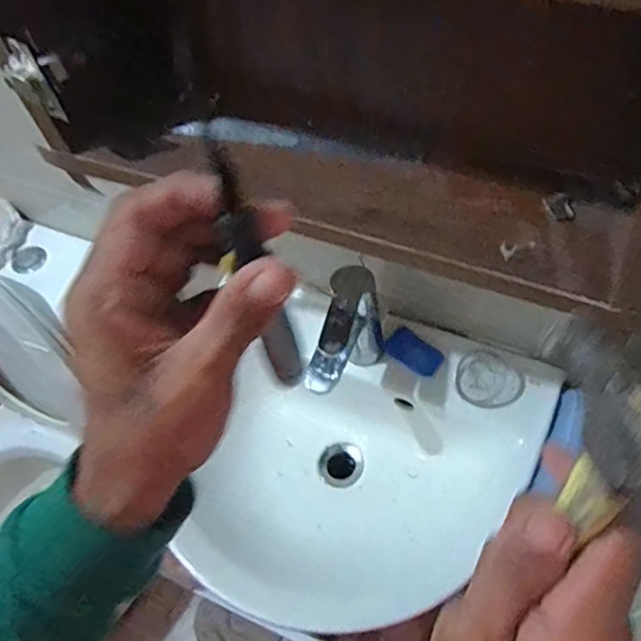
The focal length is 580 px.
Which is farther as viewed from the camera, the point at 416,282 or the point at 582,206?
the point at 416,282

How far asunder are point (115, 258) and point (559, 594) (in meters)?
0.227

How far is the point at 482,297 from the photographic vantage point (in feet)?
2.383

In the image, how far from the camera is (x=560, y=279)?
399 mm

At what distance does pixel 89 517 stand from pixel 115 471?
0.030m

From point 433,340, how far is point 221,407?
1.696 feet

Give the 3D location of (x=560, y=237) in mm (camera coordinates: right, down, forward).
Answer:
(178, -62, 415)

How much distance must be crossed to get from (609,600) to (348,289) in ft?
1.428

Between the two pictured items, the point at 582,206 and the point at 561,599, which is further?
the point at 582,206

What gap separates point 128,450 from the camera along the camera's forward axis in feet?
0.841

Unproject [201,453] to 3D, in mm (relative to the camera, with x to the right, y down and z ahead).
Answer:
(-55, 62, 274)

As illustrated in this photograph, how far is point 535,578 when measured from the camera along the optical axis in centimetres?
22.6

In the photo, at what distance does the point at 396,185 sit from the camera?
0.459m

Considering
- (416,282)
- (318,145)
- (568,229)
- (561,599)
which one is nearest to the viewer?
(561,599)

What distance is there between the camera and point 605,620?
8.29 inches

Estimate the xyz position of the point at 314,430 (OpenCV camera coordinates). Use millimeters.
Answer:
(-8, 154, 810)

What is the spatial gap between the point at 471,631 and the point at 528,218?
29.5cm

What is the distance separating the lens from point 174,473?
0.271 metres

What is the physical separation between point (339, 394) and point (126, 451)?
567 millimetres

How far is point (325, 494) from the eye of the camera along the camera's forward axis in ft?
2.571

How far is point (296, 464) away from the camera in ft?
2.623

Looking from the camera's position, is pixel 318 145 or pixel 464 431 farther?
pixel 464 431

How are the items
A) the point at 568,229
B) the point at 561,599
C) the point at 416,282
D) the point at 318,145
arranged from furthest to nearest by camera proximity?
the point at 416,282 > the point at 318,145 > the point at 568,229 > the point at 561,599
